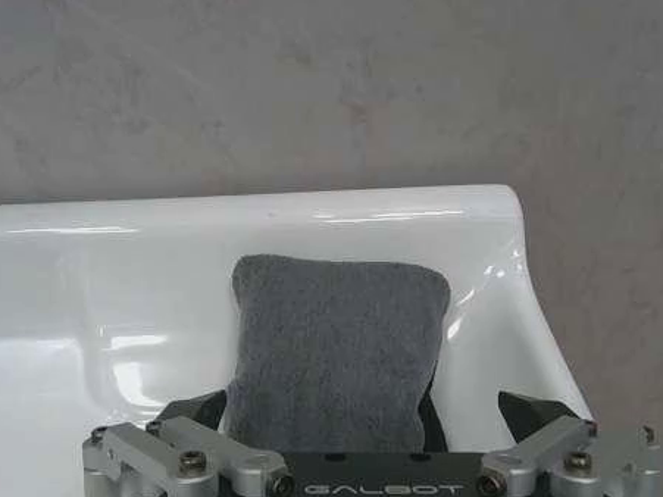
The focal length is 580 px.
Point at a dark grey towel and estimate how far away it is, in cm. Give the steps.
Pixel: (340, 335)
Edge pixels: (239, 350), (436, 363)
Span in the image = √((436 - 239)² + (363 - 350)²) = 197 px
True span ≈ 8.2 cm
Depth = focal length × true span / span in the image = 580 × 8.2 / 197 = 24.1 cm
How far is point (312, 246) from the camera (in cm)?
27.5
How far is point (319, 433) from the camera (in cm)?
21.0
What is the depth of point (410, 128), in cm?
28.1
